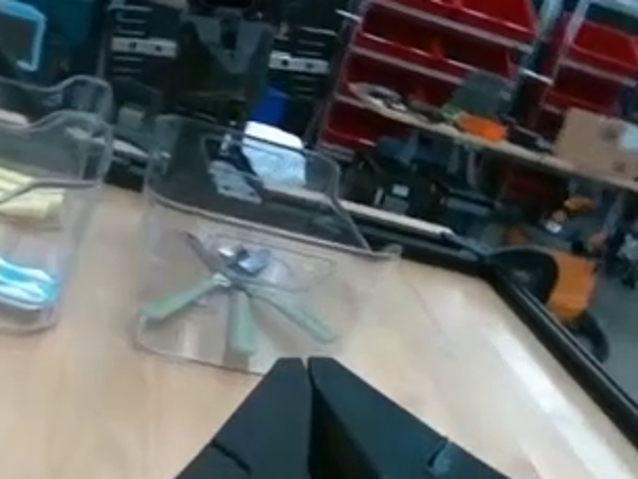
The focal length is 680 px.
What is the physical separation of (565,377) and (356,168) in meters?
2.798

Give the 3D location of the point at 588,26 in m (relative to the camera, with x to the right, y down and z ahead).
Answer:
(1.642, -1.312, 4.458)

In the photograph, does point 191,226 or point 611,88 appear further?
point 611,88

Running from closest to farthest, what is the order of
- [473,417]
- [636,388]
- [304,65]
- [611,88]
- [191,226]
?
[191,226]
[473,417]
[304,65]
[636,388]
[611,88]

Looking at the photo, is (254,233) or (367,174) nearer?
(254,233)

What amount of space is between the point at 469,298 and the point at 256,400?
0.656 meters

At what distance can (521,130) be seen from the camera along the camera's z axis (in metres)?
3.315

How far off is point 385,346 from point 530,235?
276.8 centimetres

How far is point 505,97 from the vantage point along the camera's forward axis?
4073 mm

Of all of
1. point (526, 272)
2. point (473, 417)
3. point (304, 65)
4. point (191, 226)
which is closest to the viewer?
point (191, 226)

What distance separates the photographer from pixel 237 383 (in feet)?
1.385

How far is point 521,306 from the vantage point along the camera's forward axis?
2.382 ft

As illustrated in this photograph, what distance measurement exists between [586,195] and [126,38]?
122.95 inches

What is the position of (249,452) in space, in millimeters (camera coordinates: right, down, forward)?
(-7, 23, 70)

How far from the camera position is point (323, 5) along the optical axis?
4.320 meters

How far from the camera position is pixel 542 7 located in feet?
14.625

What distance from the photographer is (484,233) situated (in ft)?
10.478

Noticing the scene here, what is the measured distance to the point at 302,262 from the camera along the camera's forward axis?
1.336 feet

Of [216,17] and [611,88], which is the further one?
[611,88]

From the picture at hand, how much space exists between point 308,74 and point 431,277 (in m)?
0.289

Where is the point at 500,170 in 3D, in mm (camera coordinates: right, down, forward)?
(874, -333, 3468)

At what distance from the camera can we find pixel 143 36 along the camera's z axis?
516 mm

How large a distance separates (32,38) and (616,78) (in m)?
3.570
